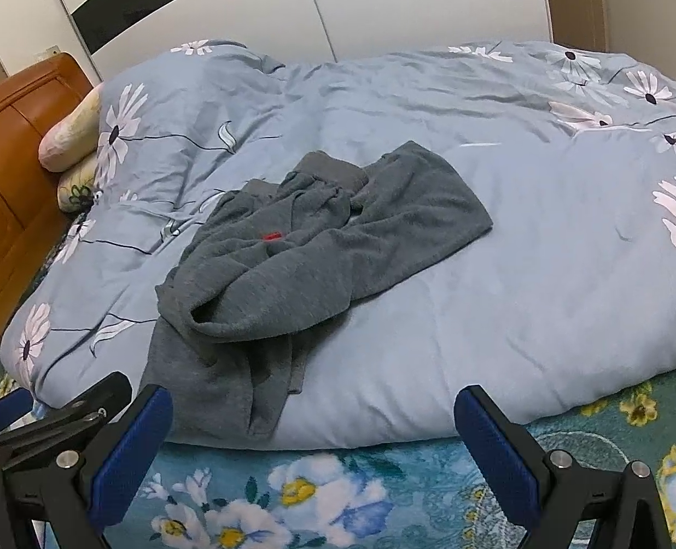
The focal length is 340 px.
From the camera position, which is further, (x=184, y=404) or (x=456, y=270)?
(x=456, y=270)

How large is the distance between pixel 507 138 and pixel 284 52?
3.648ft

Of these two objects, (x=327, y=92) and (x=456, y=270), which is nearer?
(x=456, y=270)

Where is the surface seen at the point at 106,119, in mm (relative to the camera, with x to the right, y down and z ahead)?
(-538, -383, 599)

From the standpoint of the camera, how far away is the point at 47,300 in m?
0.41

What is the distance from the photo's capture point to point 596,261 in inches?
9.38

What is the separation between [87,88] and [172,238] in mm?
1105

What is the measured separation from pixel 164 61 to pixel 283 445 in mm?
864

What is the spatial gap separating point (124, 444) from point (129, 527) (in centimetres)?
30.8

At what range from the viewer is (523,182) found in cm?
34.2

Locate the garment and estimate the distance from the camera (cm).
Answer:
(313,254), 27.7 cm

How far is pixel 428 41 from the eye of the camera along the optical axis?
1.07m

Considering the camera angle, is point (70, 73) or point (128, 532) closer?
point (128, 532)

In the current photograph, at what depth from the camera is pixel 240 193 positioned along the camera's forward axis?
44.3 cm

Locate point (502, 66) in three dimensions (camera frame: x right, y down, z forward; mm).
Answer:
(410, -507, 632)

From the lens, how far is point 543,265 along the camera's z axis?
0.854 feet

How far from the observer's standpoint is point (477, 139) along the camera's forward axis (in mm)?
450

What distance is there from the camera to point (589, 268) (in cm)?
23.8
